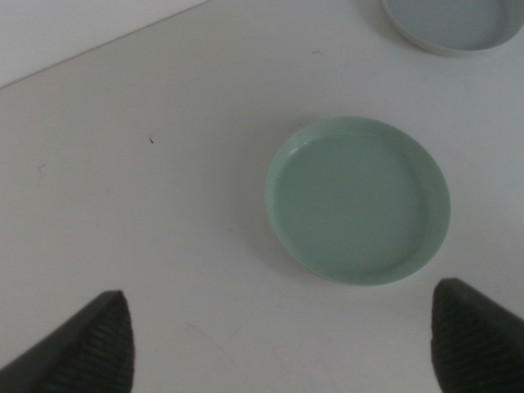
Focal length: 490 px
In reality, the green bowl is 7 in wide.
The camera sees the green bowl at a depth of 21 in.
